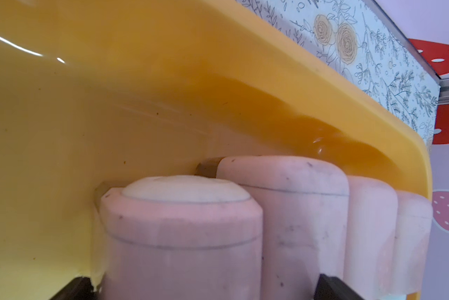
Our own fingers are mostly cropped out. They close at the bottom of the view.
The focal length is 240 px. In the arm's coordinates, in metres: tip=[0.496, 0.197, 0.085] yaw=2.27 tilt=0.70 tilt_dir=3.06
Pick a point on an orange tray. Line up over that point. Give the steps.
Orange tray: at (17, 116)
Going straight down, the gripper lands at: (204, 293)
Offset right in the picture ≈ -0.069 m
Offset up in the picture ≈ 0.070 m
Picture right, in the arm's axes = (cos(yaw), sin(yaw)) = (cos(2.27), sin(2.27)) = (-0.644, 0.765)
Picture up, in the arm's axes = (-sin(yaw), cos(yaw)) = (-0.765, -0.644)
Move = offset right × picture right + offset up × picture up = -0.069 × (-0.644, 0.765) + 0.070 × (-0.765, -0.644) = (-0.009, -0.098) m
New position = tip + move = (0.496, 0.197) + (-0.009, -0.098) = (0.487, 0.099) m
Length of the move = √((-0.009)² + (-0.098)²) = 0.098 m
Lined up before the move (within 0.02 m)? 0.098 ≥ 0.02, so no
